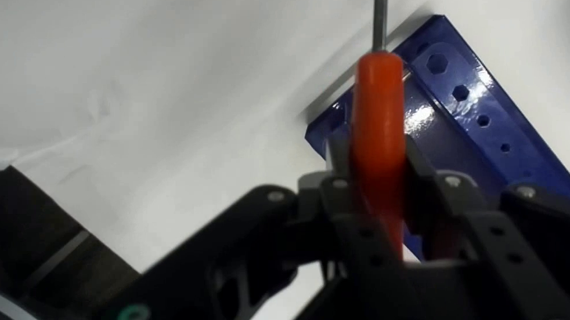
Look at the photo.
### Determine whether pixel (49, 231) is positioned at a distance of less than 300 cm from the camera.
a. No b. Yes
b. Yes

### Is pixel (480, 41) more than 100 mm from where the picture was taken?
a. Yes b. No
a. Yes

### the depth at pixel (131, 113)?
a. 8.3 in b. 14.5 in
b. 14.5 in

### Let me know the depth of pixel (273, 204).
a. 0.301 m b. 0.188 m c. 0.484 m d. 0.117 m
d. 0.117 m

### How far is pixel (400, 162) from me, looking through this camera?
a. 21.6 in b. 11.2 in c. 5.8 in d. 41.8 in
c. 5.8 in

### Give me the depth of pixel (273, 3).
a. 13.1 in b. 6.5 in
a. 13.1 in

